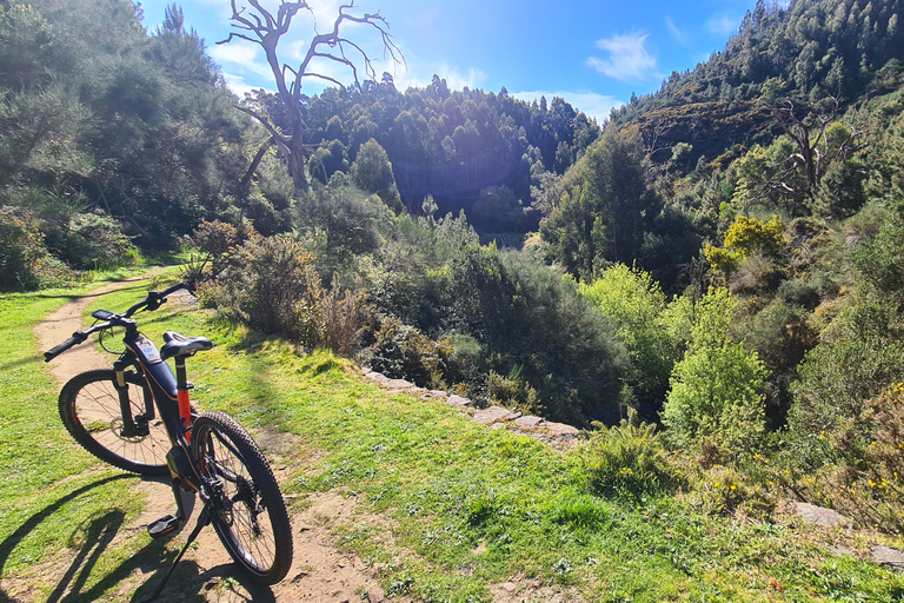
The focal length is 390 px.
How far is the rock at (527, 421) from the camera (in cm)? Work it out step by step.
Edges: (514, 420), (543, 420)
Real size: about 36.1 cm
Size in pixels = 543 - 514 = 29 px
Depth = focal length * real size / size in pixels = 390 * 36.1 / 29 = 485.5 cm
